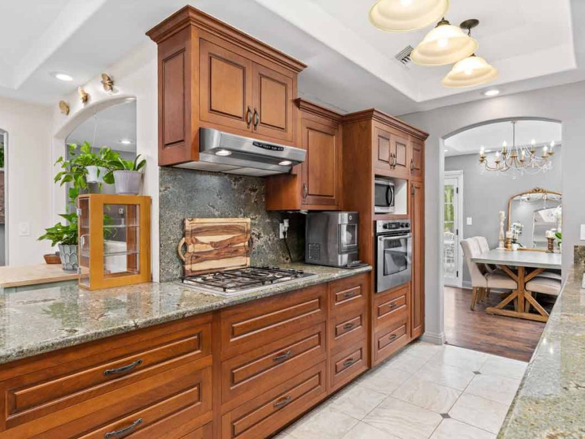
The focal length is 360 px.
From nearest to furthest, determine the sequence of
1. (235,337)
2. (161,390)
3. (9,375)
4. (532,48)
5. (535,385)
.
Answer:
1. (535,385)
2. (9,375)
3. (161,390)
4. (235,337)
5. (532,48)

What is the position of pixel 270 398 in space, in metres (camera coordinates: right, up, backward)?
(-0.12, -1.00, -2.01)

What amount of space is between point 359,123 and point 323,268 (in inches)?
48.6

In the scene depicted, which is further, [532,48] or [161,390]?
[532,48]

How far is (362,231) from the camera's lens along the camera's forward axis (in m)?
2.93

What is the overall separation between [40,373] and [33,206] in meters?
2.92

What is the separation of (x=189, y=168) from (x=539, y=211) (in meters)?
5.96

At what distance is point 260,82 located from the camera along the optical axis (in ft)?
7.44

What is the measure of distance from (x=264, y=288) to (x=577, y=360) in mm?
1368

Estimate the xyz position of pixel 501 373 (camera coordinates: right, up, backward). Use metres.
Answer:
(1.73, -1.27, -2.94)

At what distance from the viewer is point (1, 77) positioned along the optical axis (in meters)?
2.99

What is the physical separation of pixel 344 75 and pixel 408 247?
1.64 meters

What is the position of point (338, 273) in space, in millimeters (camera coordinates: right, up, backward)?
(321, -374, -2488)

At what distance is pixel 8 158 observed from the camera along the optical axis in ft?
11.1

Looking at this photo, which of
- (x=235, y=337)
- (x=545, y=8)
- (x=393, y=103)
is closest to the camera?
(x=235, y=337)

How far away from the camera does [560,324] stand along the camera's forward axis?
1191 millimetres

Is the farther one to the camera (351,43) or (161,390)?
(351,43)

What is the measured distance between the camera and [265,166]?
2338 mm

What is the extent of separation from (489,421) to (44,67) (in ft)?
12.7

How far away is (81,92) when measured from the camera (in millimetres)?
2903

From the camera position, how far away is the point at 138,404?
4.73ft

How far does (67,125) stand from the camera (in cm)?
332

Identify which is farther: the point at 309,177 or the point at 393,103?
the point at 393,103
